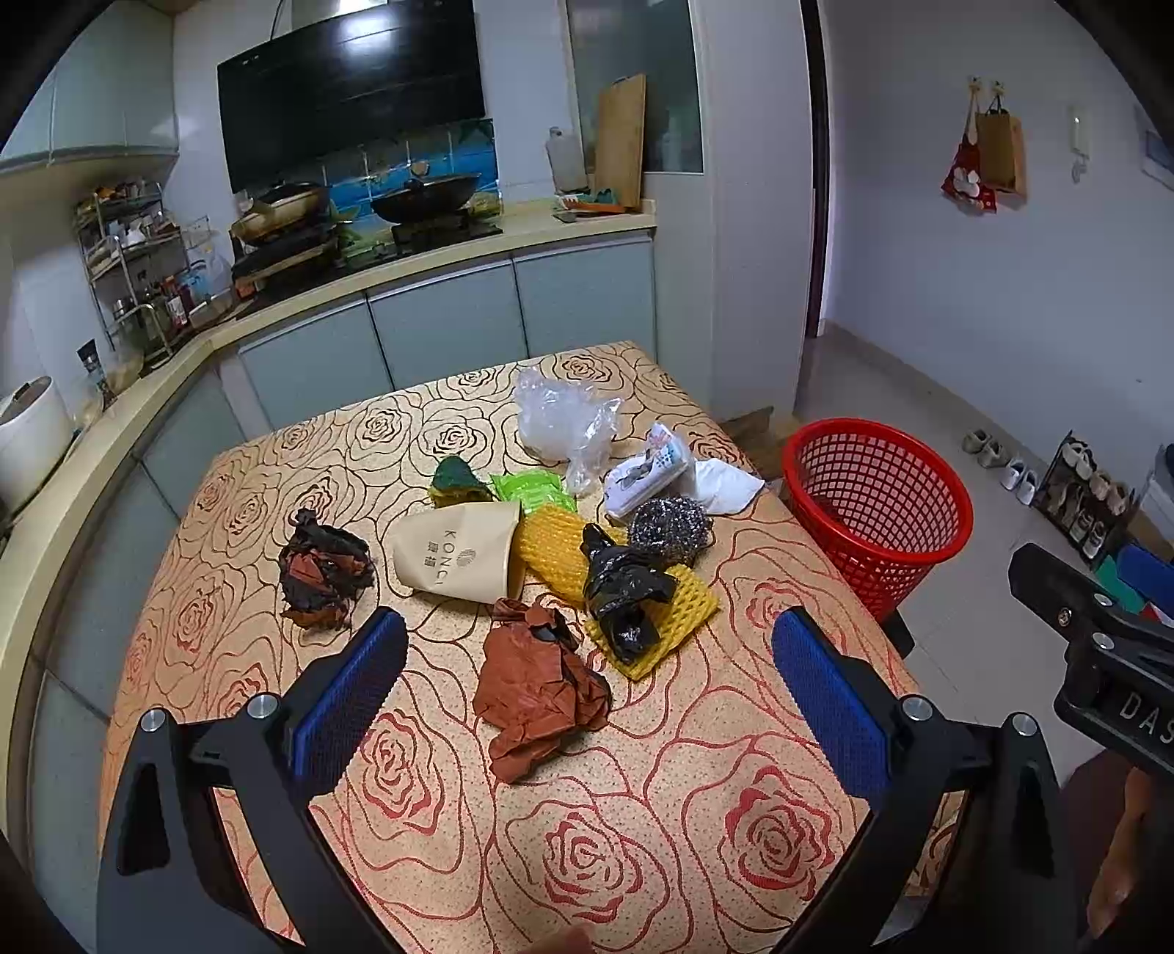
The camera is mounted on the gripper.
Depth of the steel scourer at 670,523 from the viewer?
29.0 cm

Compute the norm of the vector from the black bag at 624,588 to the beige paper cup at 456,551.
12.3 cm

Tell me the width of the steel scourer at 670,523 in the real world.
5.6 cm

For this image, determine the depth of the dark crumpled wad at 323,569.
28.7 cm

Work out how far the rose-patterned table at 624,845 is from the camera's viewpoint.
17.4 cm

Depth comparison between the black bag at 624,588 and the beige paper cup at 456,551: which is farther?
the beige paper cup

